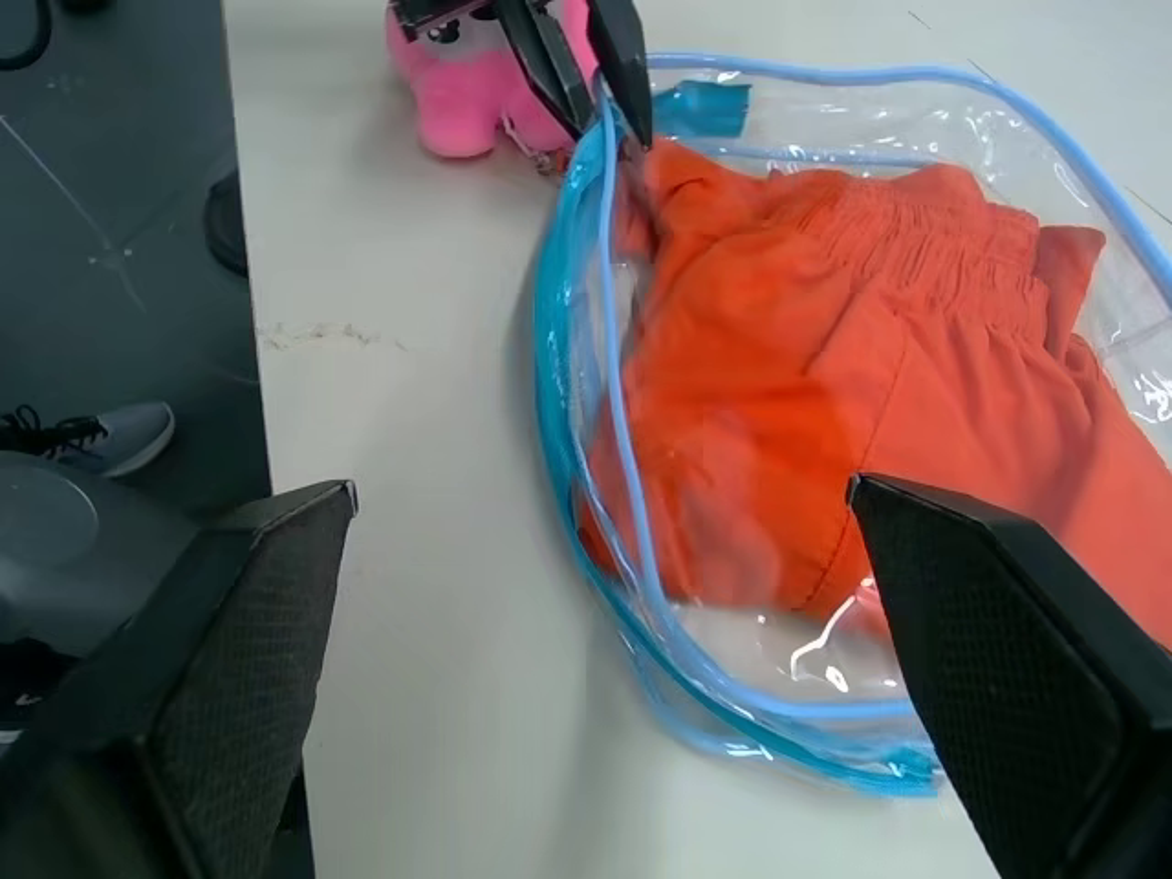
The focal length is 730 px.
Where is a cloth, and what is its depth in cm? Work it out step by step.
Location: (824, 383)
Edges: (624, 370), (1126, 412)
Size in the image = sqrt((1126 - 624)**2 + (412 - 370)**2) = 504 px
True size ~ 15.9 cm
Distance = focal length * true size / size in the image = 730 * 15.9 / 504 = 23.0 cm
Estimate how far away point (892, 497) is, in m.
0.092
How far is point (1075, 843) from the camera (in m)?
0.060
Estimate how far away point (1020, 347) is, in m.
0.233
